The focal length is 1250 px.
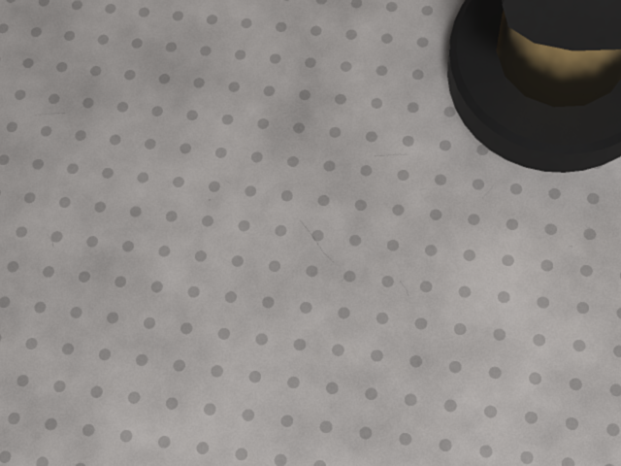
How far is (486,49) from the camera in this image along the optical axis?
2.336 feet

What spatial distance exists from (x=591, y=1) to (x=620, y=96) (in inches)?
5.97

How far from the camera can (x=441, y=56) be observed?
0.751 meters

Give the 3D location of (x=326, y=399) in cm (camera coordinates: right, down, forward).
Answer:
(0.9, 9.2, 68.7)

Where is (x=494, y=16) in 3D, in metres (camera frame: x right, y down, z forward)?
(0.105, -0.124, 0.719)

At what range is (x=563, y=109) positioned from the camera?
697mm

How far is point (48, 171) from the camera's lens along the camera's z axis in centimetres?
74.3

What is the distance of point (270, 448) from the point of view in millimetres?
680

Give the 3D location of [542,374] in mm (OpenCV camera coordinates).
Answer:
(127, 77, 684)

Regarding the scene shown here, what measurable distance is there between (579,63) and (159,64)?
10.17 inches

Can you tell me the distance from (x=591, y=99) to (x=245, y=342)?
235 millimetres

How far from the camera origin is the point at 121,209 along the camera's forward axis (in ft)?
2.401

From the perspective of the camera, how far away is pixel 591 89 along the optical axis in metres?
0.679

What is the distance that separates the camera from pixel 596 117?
0.694 metres

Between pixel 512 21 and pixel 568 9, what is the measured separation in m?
0.026

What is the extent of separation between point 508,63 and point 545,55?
0.042m

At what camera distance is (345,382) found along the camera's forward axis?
2.263 feet

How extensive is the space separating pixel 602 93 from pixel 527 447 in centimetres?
19.8
